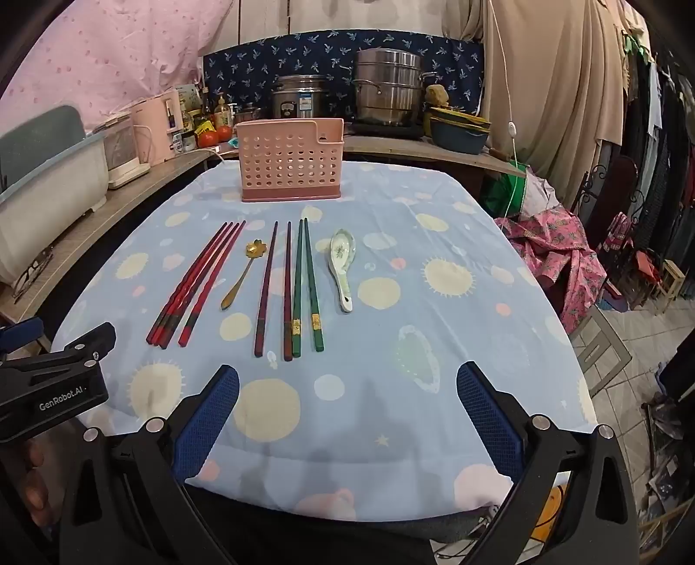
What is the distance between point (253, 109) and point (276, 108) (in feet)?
0.781

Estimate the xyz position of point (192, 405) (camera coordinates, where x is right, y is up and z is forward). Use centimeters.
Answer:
(-5.5, -4.0, 7.7)

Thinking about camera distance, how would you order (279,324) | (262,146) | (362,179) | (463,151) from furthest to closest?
(463,151) → (362,179) → (262,146) → (279,324)

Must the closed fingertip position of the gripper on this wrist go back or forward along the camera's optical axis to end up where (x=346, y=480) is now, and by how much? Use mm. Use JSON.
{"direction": "forward", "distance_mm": 22}

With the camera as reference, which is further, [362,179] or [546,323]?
[362,179]

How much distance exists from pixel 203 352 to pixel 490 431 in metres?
0.234

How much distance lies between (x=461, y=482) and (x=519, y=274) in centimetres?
29.8

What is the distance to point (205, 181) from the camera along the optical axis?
54.7 cm

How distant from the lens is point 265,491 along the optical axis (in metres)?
0.140

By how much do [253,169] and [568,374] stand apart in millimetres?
547

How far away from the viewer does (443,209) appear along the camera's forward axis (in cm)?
46.0

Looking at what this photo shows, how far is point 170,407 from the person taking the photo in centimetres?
17.5

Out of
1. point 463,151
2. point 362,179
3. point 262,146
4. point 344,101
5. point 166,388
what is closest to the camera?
point 166,388

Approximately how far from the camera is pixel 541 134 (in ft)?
3.043

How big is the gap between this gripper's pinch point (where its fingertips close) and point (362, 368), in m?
0.096

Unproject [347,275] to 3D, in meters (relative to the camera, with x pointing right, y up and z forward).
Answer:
(-0.002, 0.019, 0.308)

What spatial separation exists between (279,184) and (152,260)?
0.253 metres

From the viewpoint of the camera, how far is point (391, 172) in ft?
2.027

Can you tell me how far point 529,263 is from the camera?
31.18 inches

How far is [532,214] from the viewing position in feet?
2.737

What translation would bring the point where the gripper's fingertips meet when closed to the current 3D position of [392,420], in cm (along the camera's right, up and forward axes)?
(3.2, -6.0, 5.7)

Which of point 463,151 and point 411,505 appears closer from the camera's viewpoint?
point 411,505

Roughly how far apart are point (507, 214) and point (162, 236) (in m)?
1.100

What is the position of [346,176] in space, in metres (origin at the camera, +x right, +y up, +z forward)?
(-0.007, 0.260, 0.568)

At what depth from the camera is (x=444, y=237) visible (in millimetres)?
383

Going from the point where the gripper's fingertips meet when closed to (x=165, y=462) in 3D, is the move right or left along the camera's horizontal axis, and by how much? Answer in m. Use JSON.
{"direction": "left", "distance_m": 0.051}

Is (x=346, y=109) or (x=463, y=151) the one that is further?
(x=346, y=109)
